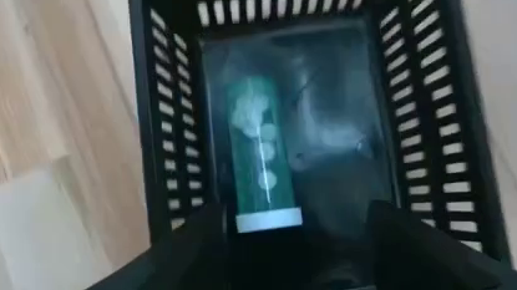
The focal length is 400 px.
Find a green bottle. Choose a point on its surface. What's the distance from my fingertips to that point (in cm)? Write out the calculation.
Where the fingertips would meet: at (296, 220), depth: about 10.9 cm
Green bottle: at (269, 210), depth: about 16.2 cm
Forward = object depth - fingertip depth = 16.2 - 10.9 = 5.3 cm
Right of the fingertips: about -0.5 cm
Down from the fingertips: about 0.5 cm
Distance = sqrt(forward^2 + right^2 + down^2) = sqrt(5.3^2 + (-0.5)^2 + 0.5^2) = 5.3 cm
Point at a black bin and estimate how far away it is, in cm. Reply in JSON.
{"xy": [317, 6], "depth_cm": 17.9}
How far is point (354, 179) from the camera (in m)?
0.182
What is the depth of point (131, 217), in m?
0.182
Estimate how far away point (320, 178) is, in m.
0.182
